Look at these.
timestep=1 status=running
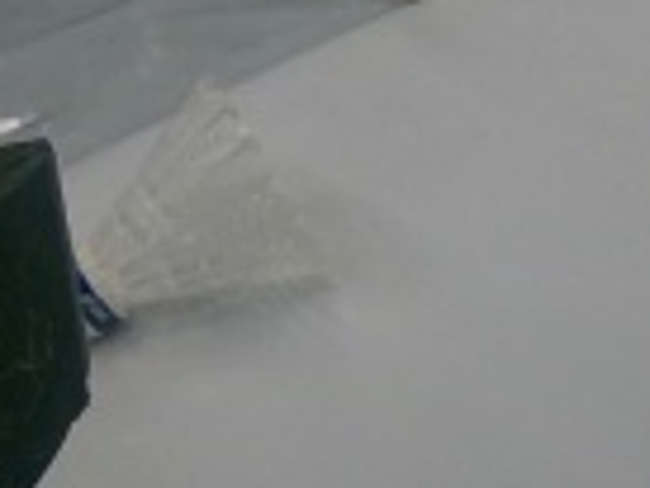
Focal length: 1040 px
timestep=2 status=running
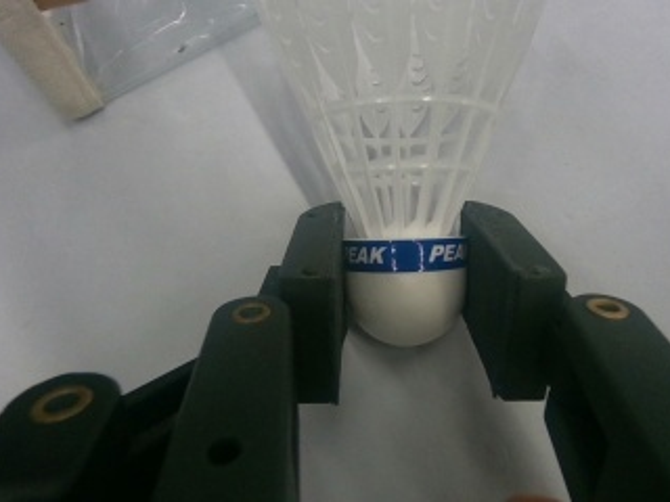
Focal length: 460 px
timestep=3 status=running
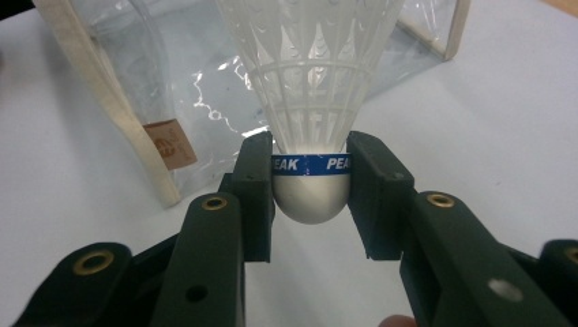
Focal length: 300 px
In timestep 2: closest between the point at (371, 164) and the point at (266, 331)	the point at (266, 331)
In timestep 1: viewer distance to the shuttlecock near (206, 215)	31.4 cm
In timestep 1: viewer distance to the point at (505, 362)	26.5 cm
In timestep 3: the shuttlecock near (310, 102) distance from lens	9.0 cm
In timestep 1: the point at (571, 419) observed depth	24.6 cm
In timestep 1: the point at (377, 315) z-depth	28.8 cm
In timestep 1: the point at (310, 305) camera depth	29.6 cm
